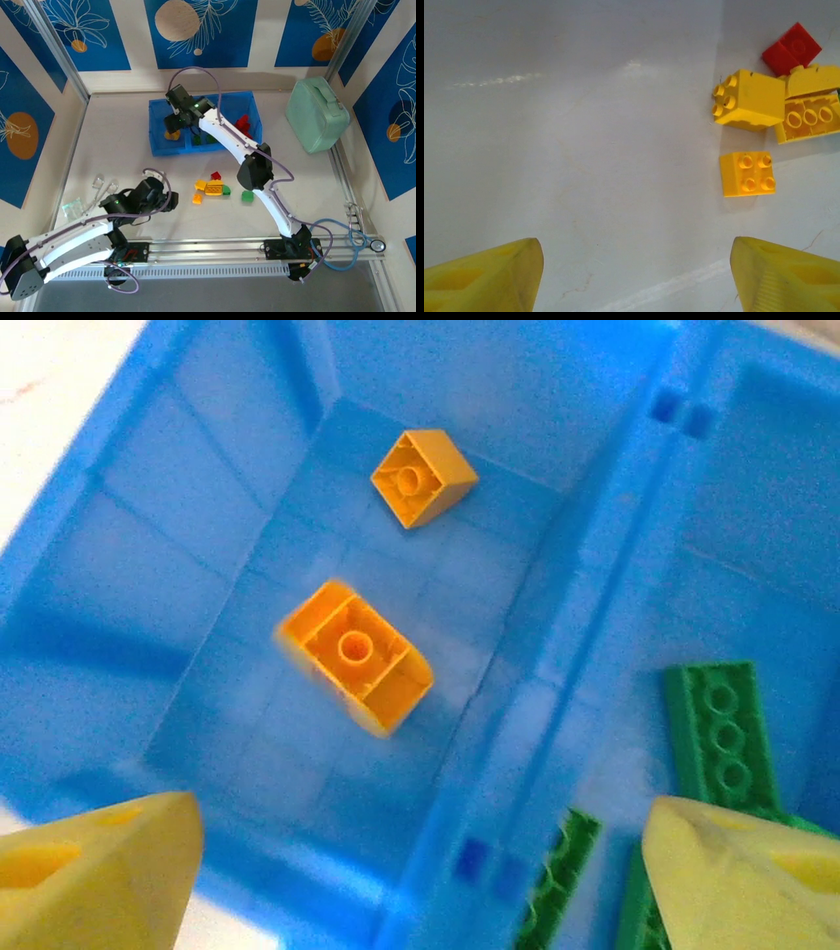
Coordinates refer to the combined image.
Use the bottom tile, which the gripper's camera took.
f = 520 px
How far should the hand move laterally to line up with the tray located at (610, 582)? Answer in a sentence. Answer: I'd say 4.9cm to the right.
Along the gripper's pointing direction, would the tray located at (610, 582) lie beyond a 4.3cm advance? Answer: yes
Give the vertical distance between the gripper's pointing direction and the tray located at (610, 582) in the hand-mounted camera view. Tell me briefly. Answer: About 2.3cm up.
